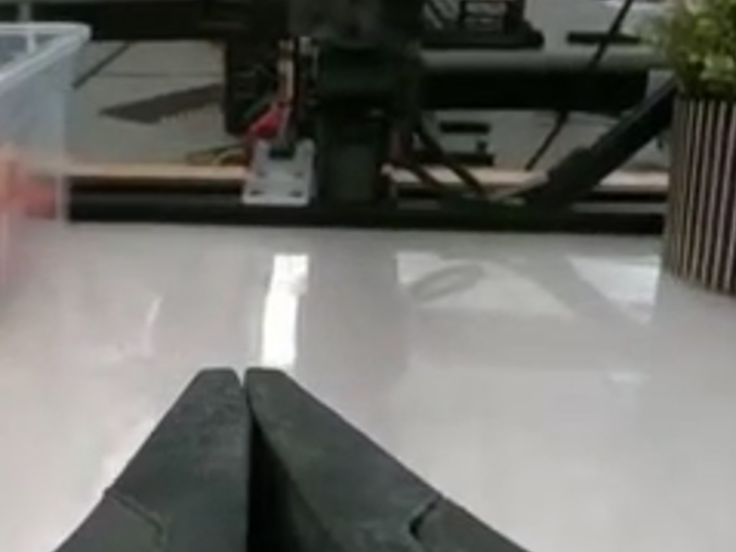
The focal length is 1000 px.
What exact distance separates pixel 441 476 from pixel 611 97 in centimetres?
78.7

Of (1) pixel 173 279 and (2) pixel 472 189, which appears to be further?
(2) pixel 472 189

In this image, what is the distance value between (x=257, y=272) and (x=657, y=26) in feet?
0.943

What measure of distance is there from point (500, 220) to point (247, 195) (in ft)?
0.607

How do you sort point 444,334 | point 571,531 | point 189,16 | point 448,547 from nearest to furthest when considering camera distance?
1. point 448,547
2. point 571,531
3. point 444,334
4. point 189,16

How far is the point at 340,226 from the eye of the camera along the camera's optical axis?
74.7 cm

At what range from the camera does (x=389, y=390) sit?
0.513 meters

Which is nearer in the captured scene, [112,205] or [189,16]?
[112,205]

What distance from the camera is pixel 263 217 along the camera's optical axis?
74.7cm

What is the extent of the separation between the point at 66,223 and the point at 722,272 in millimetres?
445

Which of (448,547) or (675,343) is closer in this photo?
(448,547)

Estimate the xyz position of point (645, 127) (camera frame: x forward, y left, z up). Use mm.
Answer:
(744, -186, 103)

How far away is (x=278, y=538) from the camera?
8.5 cm

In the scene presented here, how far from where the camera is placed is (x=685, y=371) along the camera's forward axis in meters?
0.551

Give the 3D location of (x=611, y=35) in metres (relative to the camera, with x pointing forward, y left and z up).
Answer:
(1.146, -0.254, 0.260)

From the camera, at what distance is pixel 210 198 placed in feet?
2.529

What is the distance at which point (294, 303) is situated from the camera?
0.608 metres

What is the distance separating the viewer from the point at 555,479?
1.467ft

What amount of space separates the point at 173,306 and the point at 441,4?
23.4 centimetres

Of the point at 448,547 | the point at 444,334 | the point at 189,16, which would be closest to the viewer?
the point at 448,547

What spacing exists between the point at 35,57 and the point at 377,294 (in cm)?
25.4

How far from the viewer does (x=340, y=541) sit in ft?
0.229

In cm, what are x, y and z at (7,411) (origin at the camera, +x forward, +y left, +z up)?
(46.6, 17.5, -6.7)
